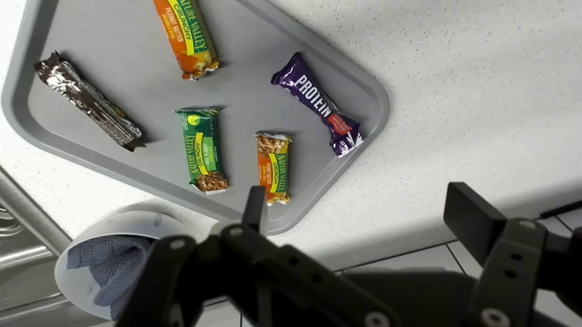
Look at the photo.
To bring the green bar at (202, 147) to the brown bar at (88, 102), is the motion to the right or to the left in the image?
Left
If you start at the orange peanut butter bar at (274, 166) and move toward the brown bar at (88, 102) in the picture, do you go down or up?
Up
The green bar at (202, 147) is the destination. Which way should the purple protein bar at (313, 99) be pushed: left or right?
Left
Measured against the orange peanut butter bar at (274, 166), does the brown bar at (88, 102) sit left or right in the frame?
Left
